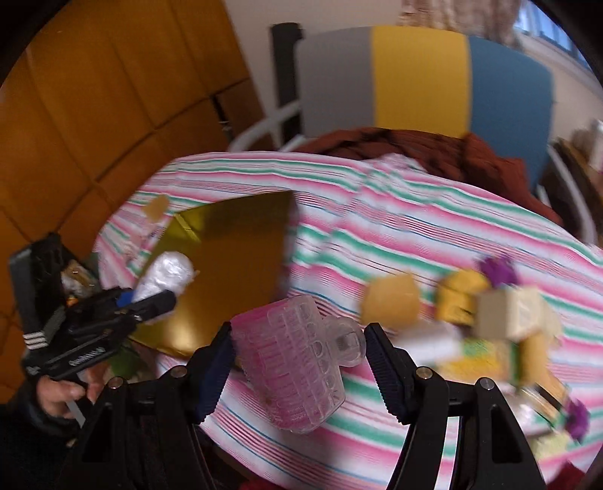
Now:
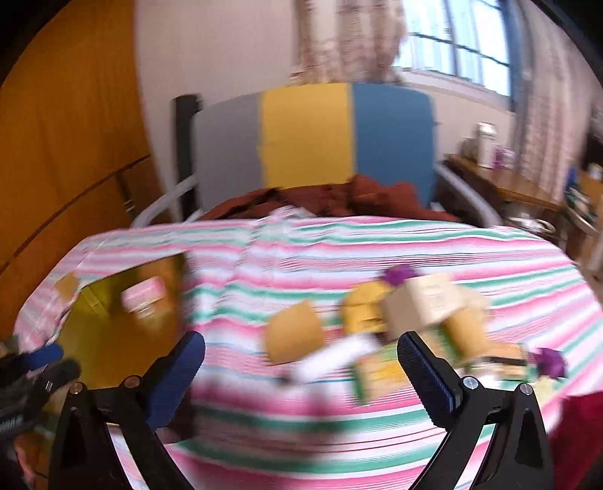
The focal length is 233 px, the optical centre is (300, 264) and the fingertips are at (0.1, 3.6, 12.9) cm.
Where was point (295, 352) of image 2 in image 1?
[389, 320]
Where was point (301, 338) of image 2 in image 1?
[398, 308]
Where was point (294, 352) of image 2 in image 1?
[388, 320]
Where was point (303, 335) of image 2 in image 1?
[400, 306]
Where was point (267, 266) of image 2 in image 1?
[374, 219]
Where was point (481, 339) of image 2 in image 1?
[541, 367]
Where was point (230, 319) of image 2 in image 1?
[331, 269]
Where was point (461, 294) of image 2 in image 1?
[543, 313]
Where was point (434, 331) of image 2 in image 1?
[510, 343]
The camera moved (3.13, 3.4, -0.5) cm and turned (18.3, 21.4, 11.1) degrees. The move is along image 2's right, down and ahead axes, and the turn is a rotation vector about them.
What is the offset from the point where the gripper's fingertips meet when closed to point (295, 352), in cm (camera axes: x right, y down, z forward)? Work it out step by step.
In image 1: (389, 320)
Lens distortion: small
Corrected for the turn = (389, 320) rotated by (-18.3, -21.4, -11.1) degrees = (320, 389)
Parallax in y = 389 - 352 = 37 px
Pixels from centre = 389 - 264 = 125 px
Depth = (focal length * move down - pixels from centre * move ahead) / parallax = (233 * 3.4 - 125 * (-0.5)) / 37 = (792.2 - (-62.5)) / 37 = 854.7 / 37 = 23.1 cm
Right of the camera: about -0.5 cm
Down from the camera: about 9.2 cm
From the fingertips = (right, down, depth) - fingertips = (-0.5, 9.2, 23.1) - (0.1, 3.6, 12.9) = (-0.6, 5.6, 10.2) cm
If I closed now, would that point be between the fingertips? no
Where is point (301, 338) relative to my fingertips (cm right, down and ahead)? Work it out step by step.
In image 1: (398, 308)
Lens distortion: small
Corrected for the turn = (398, 308) rotated by (-18.3, -21.4, -11.1) degrees = (324, 373)
Parallax in y = 373 - 338 = 35 px
Pixels from centre = 373 - 264 = 109 px
Depth = (focal length * move down - pixels from centre * move ahead) / parallax = (233 * 3.4 - 109 * (-0.5)) / 35 = (792.2 - (-54.5)) / 35 = 846.7 / 35 = 24.2 cm
Right of the camera: about 0.2 cm
Down from the camera: about 8.0 cm
From the fingertips = (right, down, depth) - fingertips = (0.2, 8.0, 24.2) - (0.1, 3.6, 12.9) = (0.1, 4.4, 11.3) cm
If I closed now, would that point be between the fingertips? no
